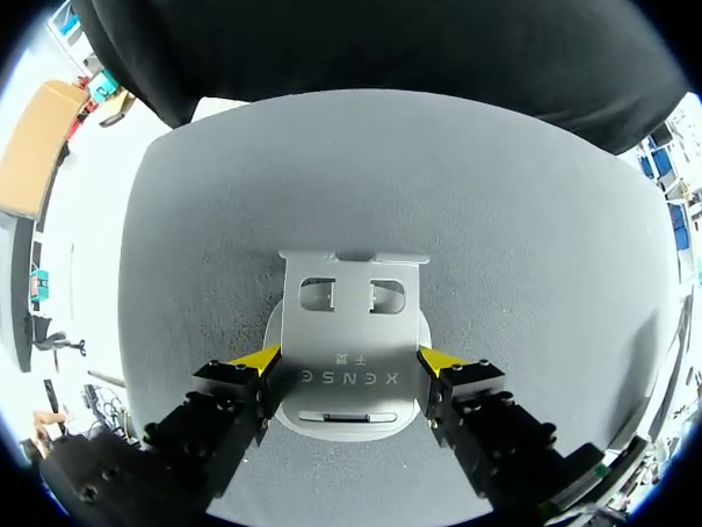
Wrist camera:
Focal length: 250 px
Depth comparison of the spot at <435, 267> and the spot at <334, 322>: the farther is the spot at <435, 267>.
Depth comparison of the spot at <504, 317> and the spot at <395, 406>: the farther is the spot at <504, 317>.
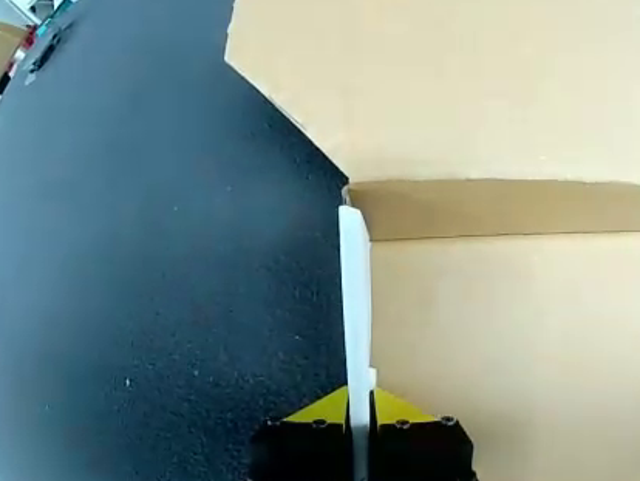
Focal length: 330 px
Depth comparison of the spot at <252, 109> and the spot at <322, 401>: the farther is the spot at <252, 109>.
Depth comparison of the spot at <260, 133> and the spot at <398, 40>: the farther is the spot at <260, 133>.
